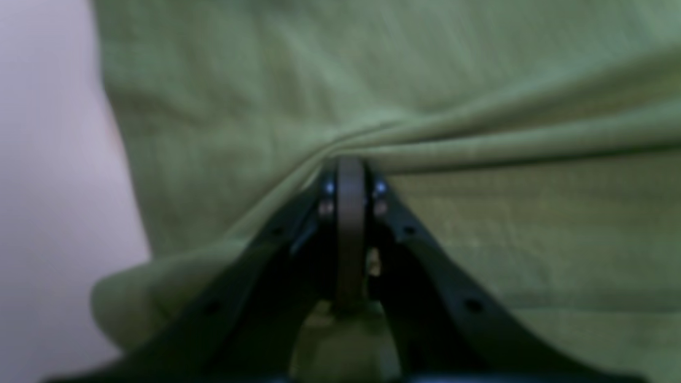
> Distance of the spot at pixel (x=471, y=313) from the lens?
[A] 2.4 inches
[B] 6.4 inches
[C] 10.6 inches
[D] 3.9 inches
[A]
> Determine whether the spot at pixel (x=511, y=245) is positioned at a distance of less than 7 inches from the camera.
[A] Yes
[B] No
[A]
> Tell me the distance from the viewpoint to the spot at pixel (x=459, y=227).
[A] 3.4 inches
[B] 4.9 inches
[B]
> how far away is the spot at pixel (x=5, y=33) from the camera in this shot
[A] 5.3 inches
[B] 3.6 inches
[A]
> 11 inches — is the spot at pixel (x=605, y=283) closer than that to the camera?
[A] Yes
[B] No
[A]
